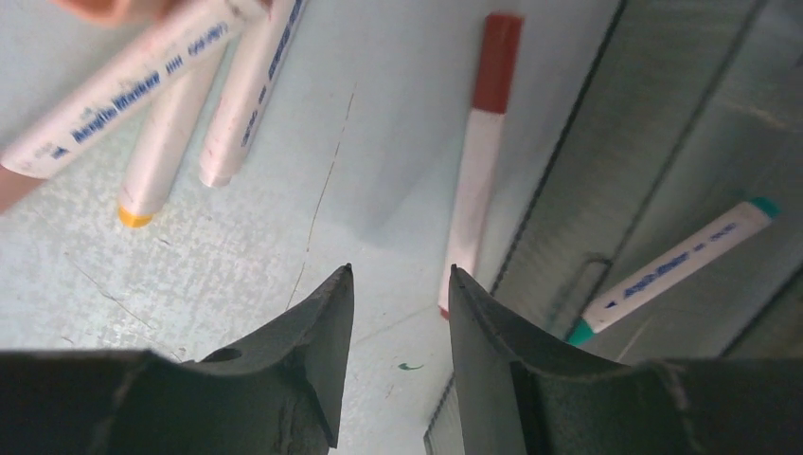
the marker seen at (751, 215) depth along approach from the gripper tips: 32 millimeters.
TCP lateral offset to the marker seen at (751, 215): Right 151 millimeters.
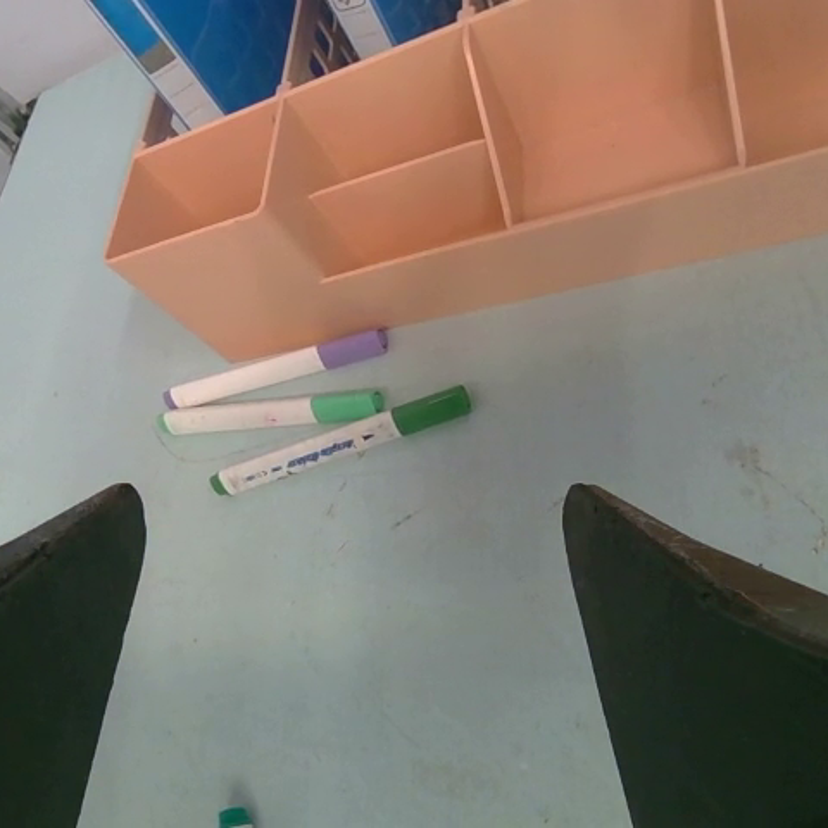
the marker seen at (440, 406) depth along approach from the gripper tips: 111 millimeters.
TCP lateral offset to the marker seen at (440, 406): Right 36 millimeters.
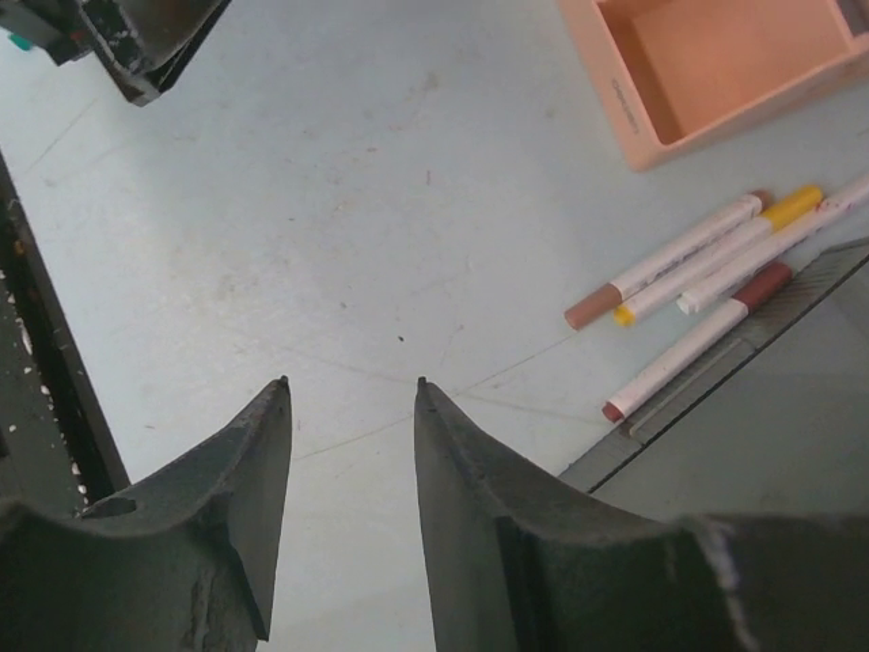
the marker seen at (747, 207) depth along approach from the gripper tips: 164 millimeters.
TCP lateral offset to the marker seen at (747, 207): Right 211 millimeters.
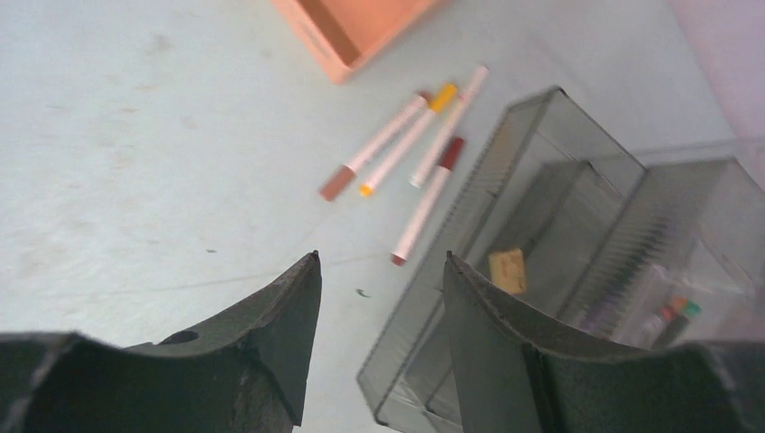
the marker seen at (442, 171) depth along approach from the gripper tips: 159 millimeters.
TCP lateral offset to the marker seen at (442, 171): Right 51 millimeters.
